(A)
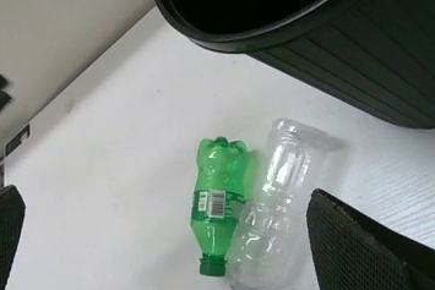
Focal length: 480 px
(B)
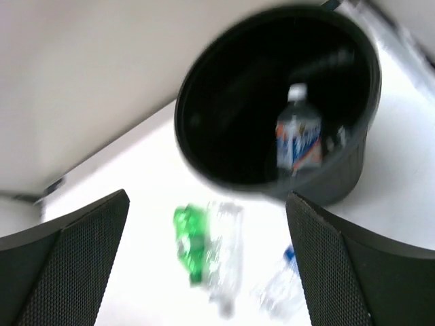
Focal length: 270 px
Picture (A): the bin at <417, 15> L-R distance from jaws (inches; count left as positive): -5.4
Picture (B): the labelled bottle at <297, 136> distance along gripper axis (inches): 8.9
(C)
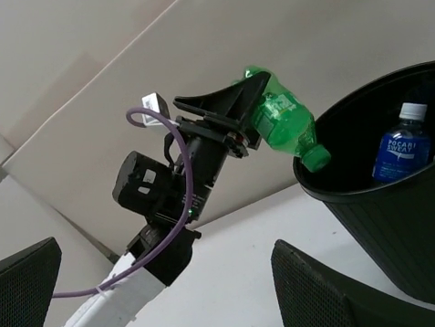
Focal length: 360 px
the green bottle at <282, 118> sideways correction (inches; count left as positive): -4.9
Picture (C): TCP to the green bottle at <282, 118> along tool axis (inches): 10.4
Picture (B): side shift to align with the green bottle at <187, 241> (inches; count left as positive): +2.2
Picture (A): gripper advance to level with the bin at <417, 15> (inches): 5.8
